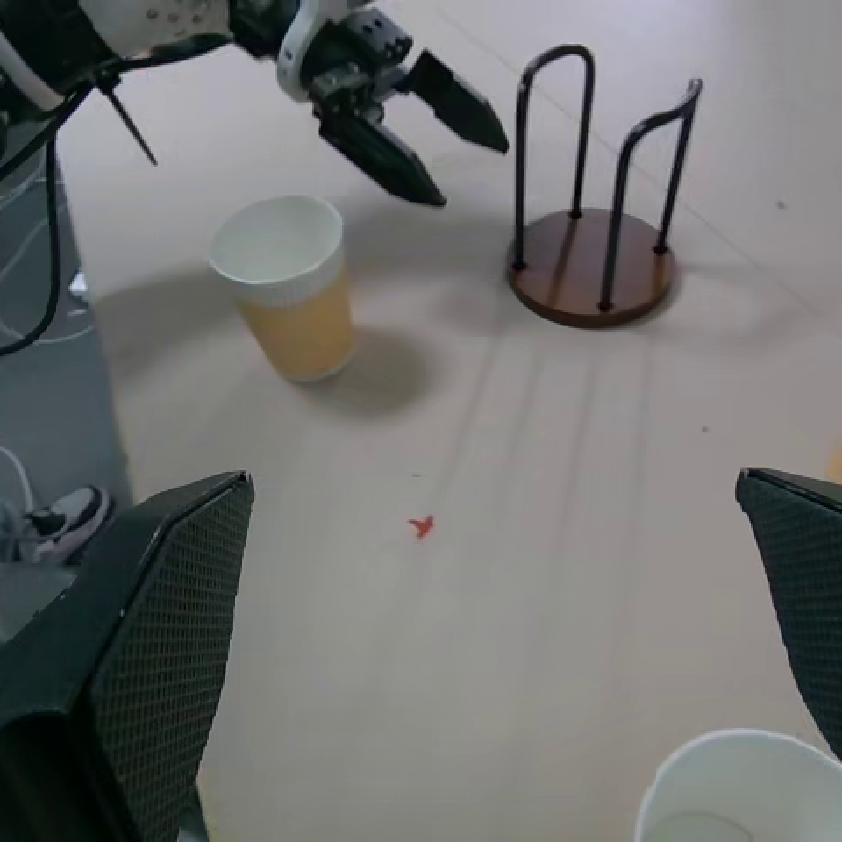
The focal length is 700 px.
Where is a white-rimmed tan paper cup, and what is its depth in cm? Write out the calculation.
Pixel: (278, 253)
Endpoints: (271, 198), (291, 379)
Apparent size = √((291 - 271)² + (379 - 198)²) = 182 px
Actual size ≈ 10.0 cm
Depth = focal length × actual size / apparent size = 700 × 10.0 / 182 = 38.5 cm
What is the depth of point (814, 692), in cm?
8.4
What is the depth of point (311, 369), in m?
0.40
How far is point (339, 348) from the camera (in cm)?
39.9
